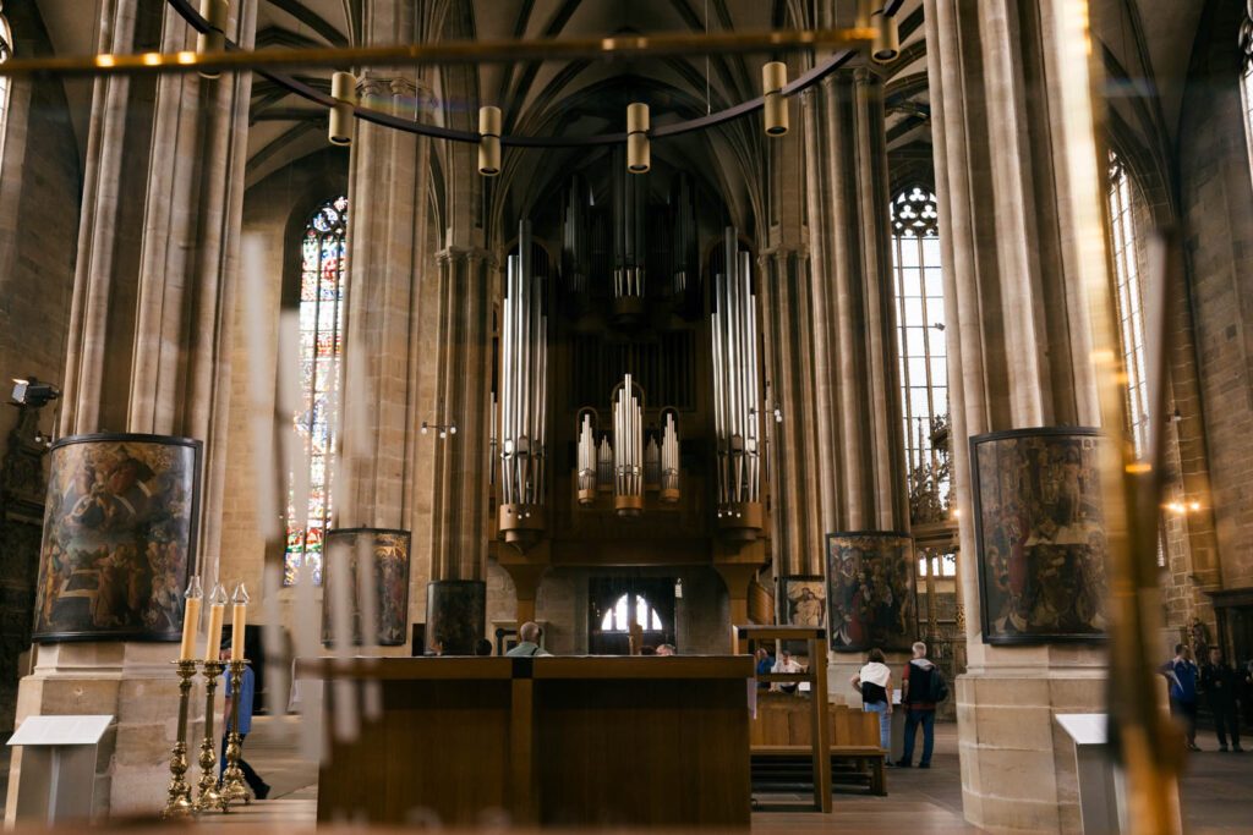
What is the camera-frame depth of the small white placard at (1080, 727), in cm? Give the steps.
Edges: (1055, 720), (1106, 720)
Physical size across the line of sight ≈ 27.2 cm
Size in the image = 1106 - 1055 = 51 px
Focal length ≈ 1040 px
Depth = focal length · physical size / size in the image = 1040 · 27.2 / 51 = 554.7 cm
